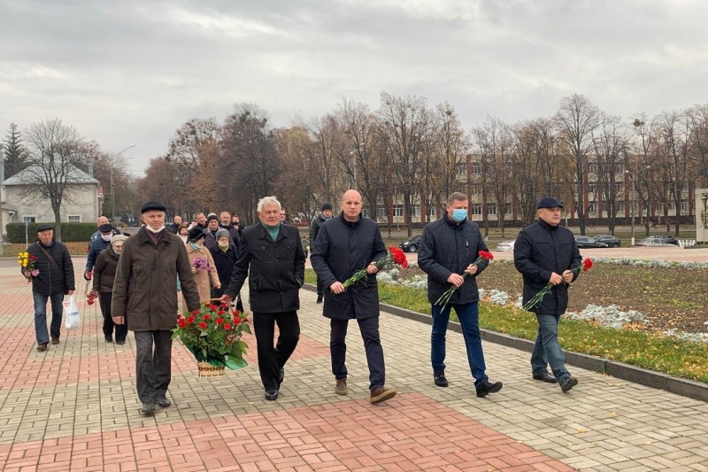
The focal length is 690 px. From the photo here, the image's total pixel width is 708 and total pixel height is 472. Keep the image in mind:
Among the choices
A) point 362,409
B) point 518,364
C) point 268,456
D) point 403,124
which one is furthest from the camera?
point 403,124

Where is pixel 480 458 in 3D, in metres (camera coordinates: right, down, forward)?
(0.91, 1.59, 4.90)

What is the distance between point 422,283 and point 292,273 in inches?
444

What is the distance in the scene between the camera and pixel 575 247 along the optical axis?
7.14 meters

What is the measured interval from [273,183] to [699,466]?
63569mm

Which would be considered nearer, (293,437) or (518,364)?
(293,437)

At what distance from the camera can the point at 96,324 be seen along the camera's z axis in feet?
42.3

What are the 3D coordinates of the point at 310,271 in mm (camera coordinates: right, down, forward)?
(-1519, 1228, 23828)

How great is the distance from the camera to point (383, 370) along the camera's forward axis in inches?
258

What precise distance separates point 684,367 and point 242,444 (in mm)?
4578

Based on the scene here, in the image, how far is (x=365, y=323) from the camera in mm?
6598

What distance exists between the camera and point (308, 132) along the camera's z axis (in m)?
69.4

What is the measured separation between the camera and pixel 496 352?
29.7 ft

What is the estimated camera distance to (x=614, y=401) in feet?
21.0

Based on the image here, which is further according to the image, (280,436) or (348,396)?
(348,396)

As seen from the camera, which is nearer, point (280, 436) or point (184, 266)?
point (280, 436)

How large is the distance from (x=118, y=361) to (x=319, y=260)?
392 centimetres

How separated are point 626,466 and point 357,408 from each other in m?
2.47

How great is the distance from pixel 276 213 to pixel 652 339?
5.27 meters

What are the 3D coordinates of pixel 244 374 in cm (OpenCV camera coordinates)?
(-128, 161, 802)

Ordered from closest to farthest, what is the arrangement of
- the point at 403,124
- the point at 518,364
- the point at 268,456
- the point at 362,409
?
the point at 268,456 → the point at 362,409 → the point at 518,364 → the point at 403,124

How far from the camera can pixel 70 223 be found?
197 ft

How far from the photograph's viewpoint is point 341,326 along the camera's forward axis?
679 centimetres
